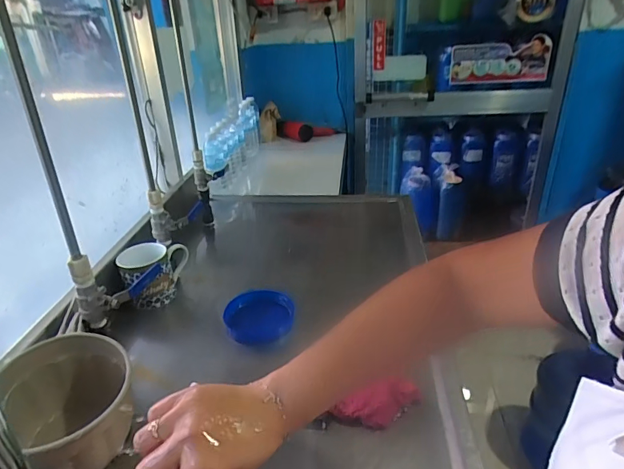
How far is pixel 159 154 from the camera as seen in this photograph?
44.33 inches

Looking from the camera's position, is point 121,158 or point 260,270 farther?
point 260,270

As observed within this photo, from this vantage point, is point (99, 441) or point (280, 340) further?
point (280, 340)

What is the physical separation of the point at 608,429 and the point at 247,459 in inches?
9.73

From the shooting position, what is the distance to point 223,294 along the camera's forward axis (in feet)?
3.437

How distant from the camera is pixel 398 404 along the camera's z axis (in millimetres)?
581

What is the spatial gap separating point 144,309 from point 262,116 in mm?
1220

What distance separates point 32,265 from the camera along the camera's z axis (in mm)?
706

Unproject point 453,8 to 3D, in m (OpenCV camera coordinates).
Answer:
(0.757, -1.207, 2.275)

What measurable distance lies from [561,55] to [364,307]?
1944 mm

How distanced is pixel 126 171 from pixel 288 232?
0.421 meters

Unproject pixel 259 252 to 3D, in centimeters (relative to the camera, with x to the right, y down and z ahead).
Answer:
(-14.0, 4.8, 112.7)

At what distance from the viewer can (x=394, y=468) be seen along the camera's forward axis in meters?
0.525

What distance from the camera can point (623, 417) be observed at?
24.9 cm

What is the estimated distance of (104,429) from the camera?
1.620ft

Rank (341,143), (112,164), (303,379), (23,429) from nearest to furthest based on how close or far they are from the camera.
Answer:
(303,379) < (23,429) < (112,164) < (341,143)

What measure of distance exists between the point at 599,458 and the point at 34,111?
0.620 metres

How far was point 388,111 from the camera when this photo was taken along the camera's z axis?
6.236 feet

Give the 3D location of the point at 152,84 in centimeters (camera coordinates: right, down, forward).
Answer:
(-40.5, -38.0, 108.0)

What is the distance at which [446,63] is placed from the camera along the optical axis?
104.49 inches

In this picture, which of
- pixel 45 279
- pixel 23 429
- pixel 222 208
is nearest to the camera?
pixel 23 429

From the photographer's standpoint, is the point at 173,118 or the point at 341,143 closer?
the point at 173,118

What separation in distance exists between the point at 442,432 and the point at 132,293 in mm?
478
